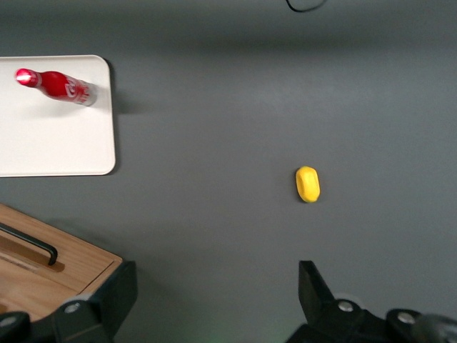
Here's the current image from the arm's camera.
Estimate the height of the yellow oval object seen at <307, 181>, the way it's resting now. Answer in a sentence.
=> The yellow oval object seen at <307, 181> rises 4.3 centimetres from the work surface.
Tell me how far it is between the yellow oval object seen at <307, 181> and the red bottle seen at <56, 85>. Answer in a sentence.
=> Taking depth into account, the yellow oval object seen at <307, 181> and the red bottle seen at <56, 85> are 52.1 centimetres apart.
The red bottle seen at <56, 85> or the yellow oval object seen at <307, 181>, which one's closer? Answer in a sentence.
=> Between the red bottle seen at <56, 85> and the yellow oval object seen at <307, 181>, the nearer to the camera turns out to be the red bottle.
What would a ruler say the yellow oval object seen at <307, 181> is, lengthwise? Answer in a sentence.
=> The longest side of the yellow oval object seen at <307, 181> is approximately 7.7 centimetres.
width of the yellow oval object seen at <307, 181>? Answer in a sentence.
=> The span of the yellow oval object seen at <307, 181> from edge to edge is 4.8 centimetres.
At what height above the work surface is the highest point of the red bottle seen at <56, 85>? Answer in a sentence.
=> Measured up from the work surface, the highest point of the red bottle seen at <56, 85> is at 17.7 centimetres.
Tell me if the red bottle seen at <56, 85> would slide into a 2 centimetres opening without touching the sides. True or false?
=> False
